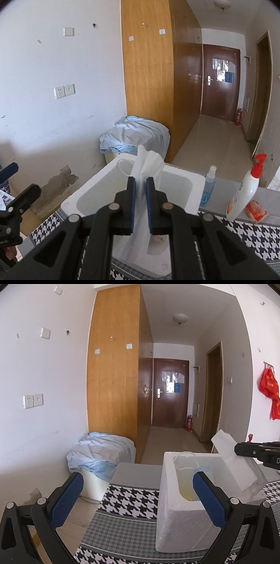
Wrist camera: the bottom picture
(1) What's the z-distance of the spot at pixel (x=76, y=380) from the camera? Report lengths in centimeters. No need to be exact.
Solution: 118 centimeters from the camera.
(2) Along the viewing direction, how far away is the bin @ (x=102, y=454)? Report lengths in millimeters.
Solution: Roughly 1099 millimeters.
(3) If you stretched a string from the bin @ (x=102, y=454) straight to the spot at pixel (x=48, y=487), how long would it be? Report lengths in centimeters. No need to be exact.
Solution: Straight line: 57 centimeters.
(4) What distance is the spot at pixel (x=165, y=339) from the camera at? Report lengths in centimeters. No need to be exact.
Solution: The depth is 305 centimeters.
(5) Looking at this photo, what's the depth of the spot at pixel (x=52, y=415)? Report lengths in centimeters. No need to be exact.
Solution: It's 90 centimeters away.
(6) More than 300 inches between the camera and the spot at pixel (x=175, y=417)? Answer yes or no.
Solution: no
